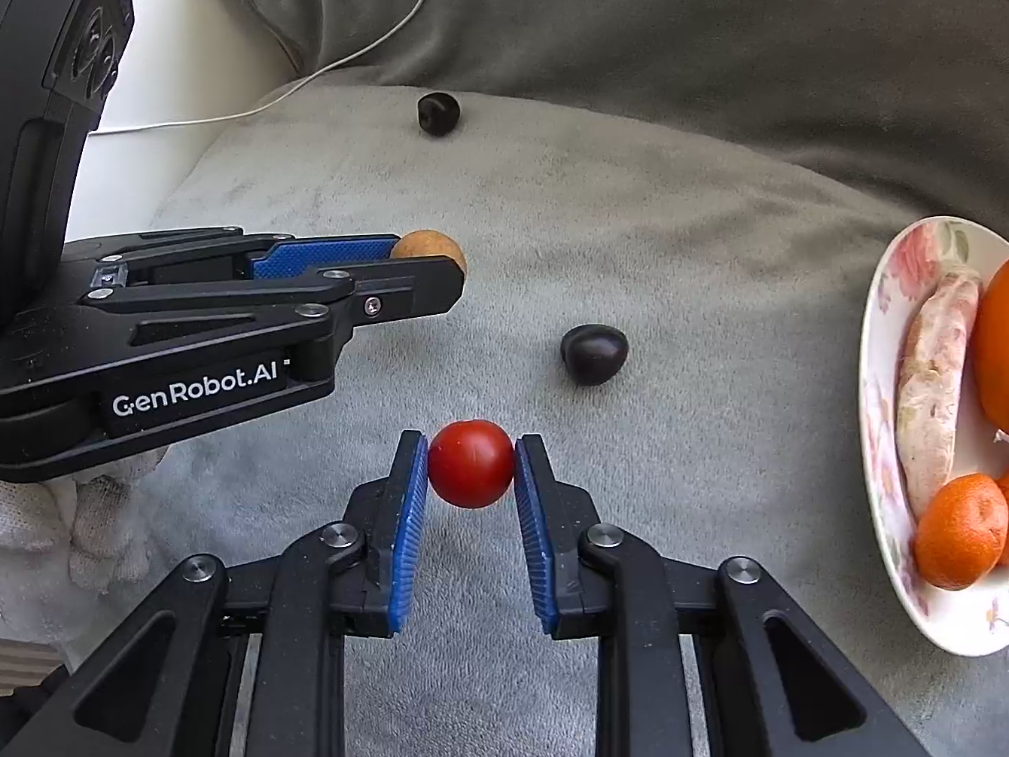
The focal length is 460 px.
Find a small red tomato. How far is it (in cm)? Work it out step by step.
Location: (468, 453)
Opposite edges: (470, 420), (470, 508)
Size in the image = 508 − 420 = 88 px
Physical size ≈ 2.3 cm
Depth = focal length × physical size ÷ size in the image = 460 × 2.3 ÷ 88 = 12.0 cm
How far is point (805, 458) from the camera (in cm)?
12.7
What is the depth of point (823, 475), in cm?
12.2
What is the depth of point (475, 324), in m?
0.19
